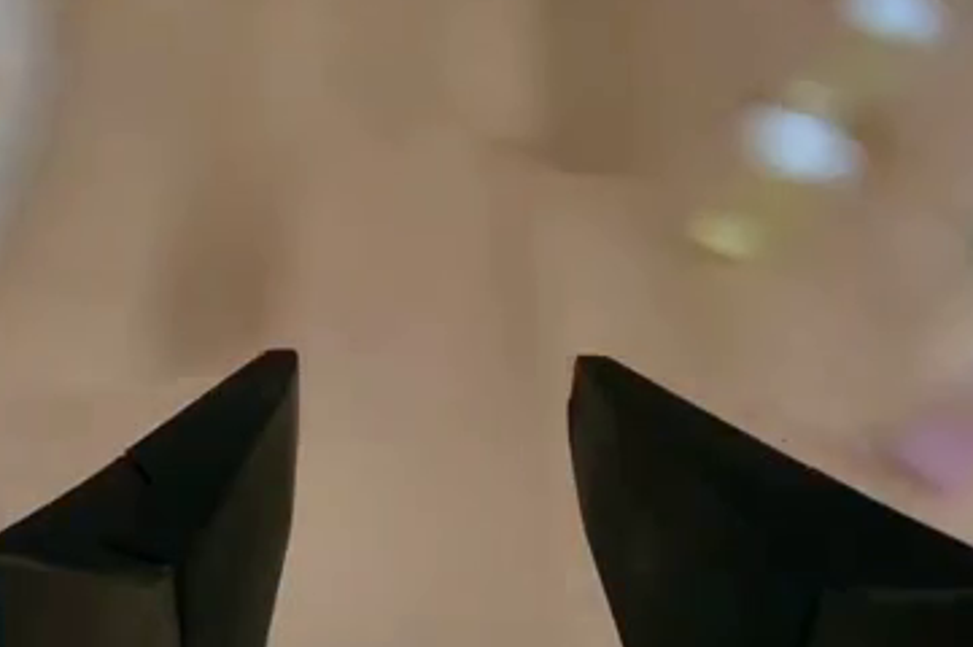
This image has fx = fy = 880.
the small bottles @ x=801, y=146 offset from gripper (L/R) - right: 13.6 cm
fingertips to the small bottles @ x=801, y=146 along approach axis - 18.5 cm
